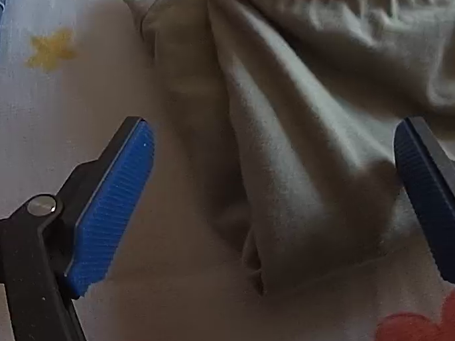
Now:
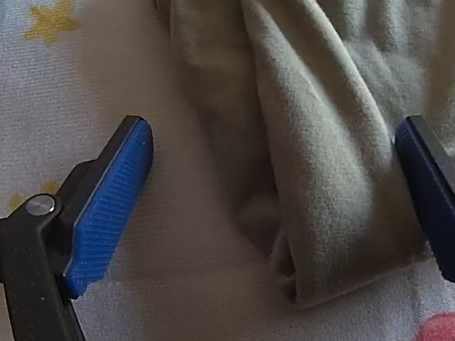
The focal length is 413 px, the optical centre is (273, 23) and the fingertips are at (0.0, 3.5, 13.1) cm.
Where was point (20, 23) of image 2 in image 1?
[23, 51]
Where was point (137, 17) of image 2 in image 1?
[126, 48]
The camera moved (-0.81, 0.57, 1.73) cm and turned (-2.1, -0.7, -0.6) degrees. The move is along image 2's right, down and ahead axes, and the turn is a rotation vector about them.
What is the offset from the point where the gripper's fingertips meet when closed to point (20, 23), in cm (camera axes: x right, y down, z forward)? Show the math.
Match in image 1: (23, 51)
Lens distortion: too large to triangulate
Depth ≈ 13.9 cm
Right of the camera ≈ -9.8 cm
Down from the camera ≈ 0.0 cm
From the fingertips = (right, down, depth) - fingertips = (-9.8, 0.0, 13.9) - (0.0, 3.5, 13.1) = (-9.8, -3.5, 0.8) cm
Would the fingertips close on that exact spot? no
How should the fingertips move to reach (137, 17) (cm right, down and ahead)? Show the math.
Match in image 1: (126, 48)
Lens distortion: too large to triangulate
Depth ≈ 14.8 cm
Right of the camera ≈ -5.1 cm
Down from the camera ≈ -0.2 cm
From the fingertips = (right, down, depth) - fingertips = (-5.1, -0.2, 14.8) - (0.0, 3.5, 13.1) = (-5.1, -3.7, 1.7) cm
Would the fingertips close on that exact spot? no
